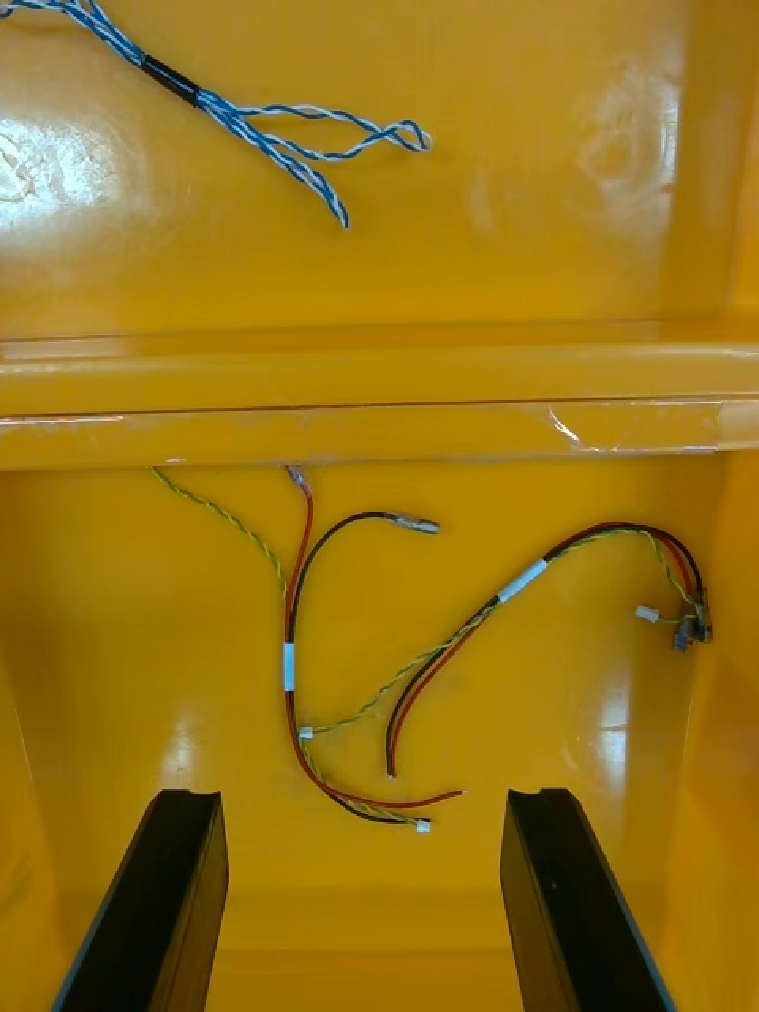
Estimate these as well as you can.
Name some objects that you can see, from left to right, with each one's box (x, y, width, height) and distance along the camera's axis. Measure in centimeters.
blue white twisted cable: [0, 0, 432, 228]; 20.7 cm
yellow plastic bin: [0, 0, 759, 1012]; 22.4 cm

